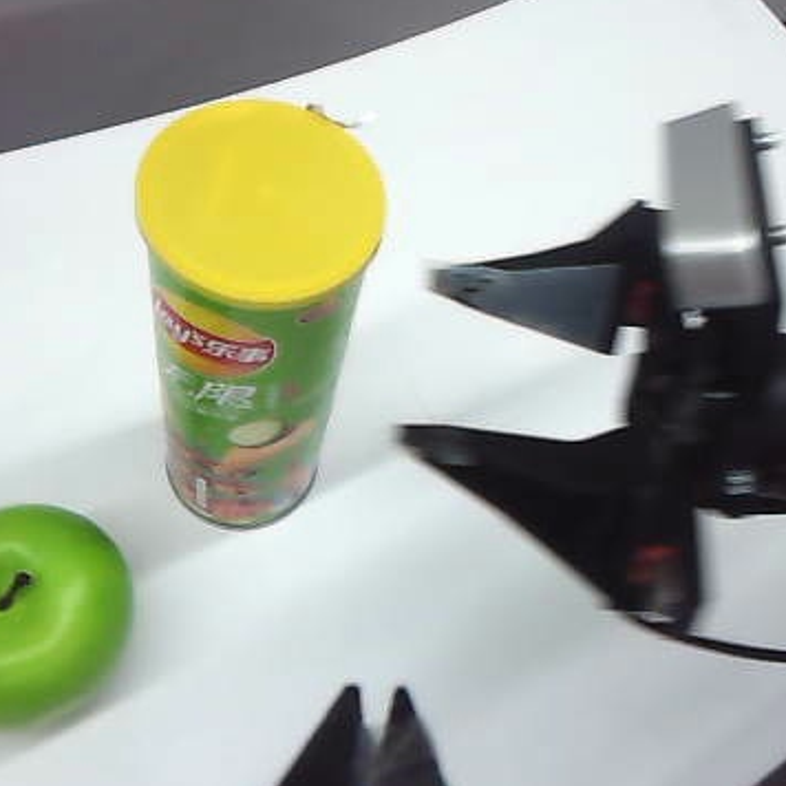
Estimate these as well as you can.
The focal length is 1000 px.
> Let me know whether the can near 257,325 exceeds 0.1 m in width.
no
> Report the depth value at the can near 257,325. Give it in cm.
29.3 cm
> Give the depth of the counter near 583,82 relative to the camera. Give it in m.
0.637 m
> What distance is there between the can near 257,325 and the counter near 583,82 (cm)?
40.0 cm
